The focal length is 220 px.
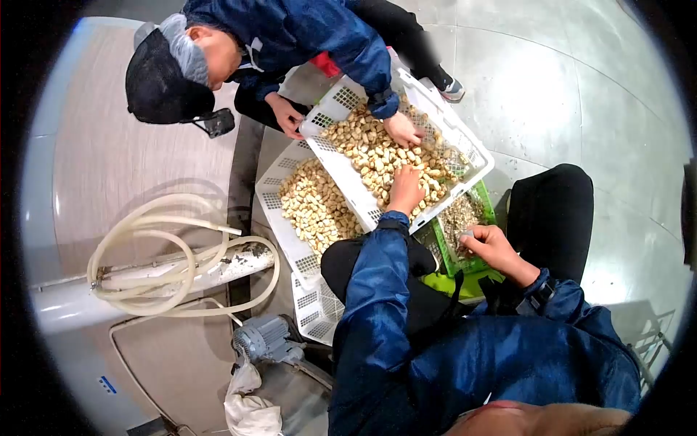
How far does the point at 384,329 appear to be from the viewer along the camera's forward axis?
0.30 meters

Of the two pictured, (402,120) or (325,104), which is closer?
(402,120)

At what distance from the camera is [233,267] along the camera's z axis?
0.95 m

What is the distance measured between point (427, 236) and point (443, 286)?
9.12 inches

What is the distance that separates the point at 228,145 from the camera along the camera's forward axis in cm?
119.2

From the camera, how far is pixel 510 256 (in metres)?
0.31

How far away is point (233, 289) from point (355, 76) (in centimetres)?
173.7

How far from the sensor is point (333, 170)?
2.098 feet

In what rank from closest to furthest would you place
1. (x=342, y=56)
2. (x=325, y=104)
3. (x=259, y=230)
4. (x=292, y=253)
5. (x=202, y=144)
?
(x=342, y=56) → (x=325, y=104) → (x=292, y=253) → (x=202, y=144) → (x=259, y=230)

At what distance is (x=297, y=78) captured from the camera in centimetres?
112.0

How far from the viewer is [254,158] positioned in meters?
1.34

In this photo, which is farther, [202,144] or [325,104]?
[202,144]

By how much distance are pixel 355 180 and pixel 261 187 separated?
466 millimetres

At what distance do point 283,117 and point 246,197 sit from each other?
99.1 cm

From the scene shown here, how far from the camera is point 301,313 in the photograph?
3.346ft

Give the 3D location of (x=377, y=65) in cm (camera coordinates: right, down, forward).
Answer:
(4.0, -35.4, 43.7)

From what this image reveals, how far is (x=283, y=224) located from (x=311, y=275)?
239mm

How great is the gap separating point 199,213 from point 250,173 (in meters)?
0.45

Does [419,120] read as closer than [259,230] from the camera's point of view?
Yes

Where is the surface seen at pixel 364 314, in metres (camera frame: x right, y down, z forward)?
(0.006, 0.156, 0.326)

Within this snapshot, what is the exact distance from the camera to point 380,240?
1.365 ft

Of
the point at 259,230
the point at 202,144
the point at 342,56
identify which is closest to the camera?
the point at 342,56

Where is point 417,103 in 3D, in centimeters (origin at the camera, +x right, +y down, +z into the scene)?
(18.3, -35.9, 63.2)
